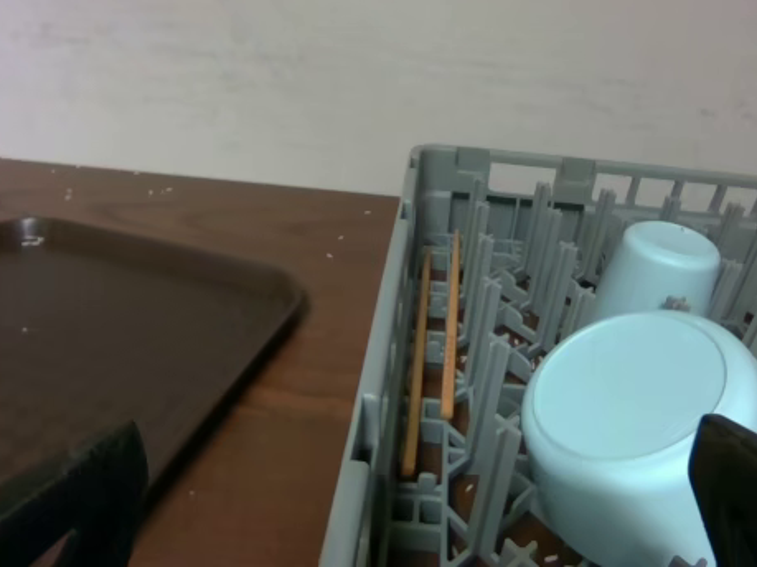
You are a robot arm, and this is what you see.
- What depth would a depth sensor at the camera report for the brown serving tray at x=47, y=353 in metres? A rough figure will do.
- Approximately 0.35 m.
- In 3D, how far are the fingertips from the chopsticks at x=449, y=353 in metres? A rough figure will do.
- Approximately 0.26 m.
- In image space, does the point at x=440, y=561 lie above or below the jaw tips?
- Below.
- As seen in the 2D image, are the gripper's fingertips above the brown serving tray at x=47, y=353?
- No.
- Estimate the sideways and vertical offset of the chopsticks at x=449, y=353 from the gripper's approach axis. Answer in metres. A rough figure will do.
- 0.02 m right, then 0.13 m down.
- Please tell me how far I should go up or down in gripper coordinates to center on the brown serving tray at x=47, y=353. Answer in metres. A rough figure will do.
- 0.12 m down.
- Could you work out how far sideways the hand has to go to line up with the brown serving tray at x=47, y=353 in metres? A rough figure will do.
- 0.25 m left.
